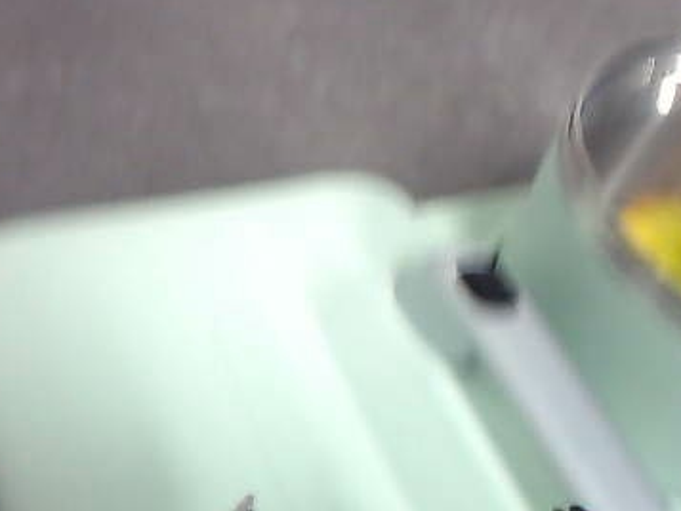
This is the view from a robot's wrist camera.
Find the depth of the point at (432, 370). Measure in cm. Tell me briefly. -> It's about 28.0 cm away.
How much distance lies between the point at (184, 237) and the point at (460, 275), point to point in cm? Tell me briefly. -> Best guess: 9.5 cm.
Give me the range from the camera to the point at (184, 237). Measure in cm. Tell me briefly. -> Around 29.6 cm.
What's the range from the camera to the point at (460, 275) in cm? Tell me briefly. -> The camera is 26.2 cm from the point at (460, 275).
